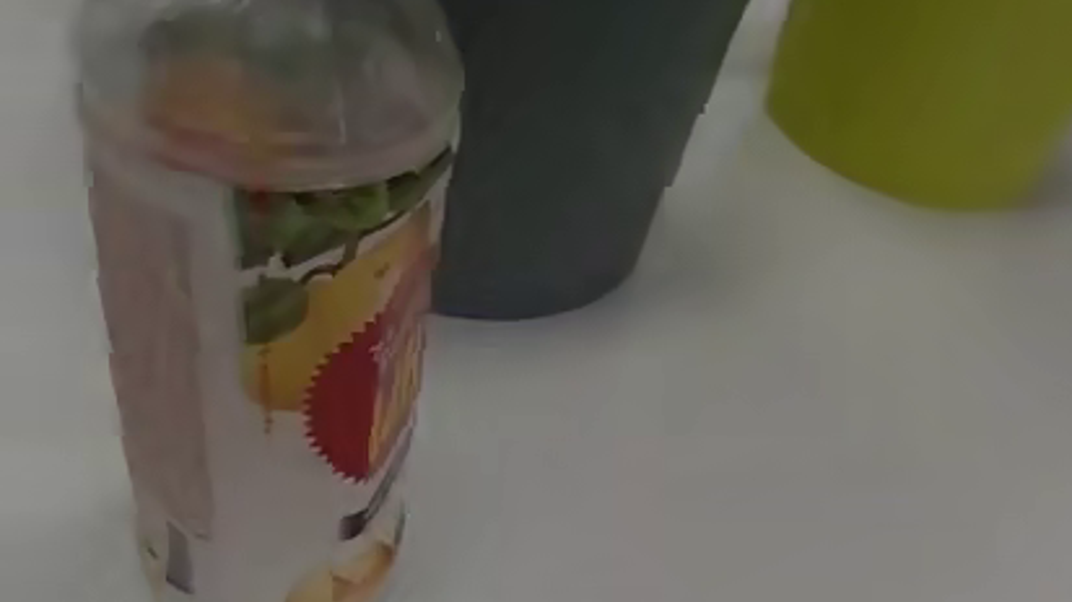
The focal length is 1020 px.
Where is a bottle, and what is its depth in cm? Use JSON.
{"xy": [258, 162], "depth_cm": 16.5}
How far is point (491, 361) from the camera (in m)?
0.361
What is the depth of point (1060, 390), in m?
0.421
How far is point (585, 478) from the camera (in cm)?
33.2
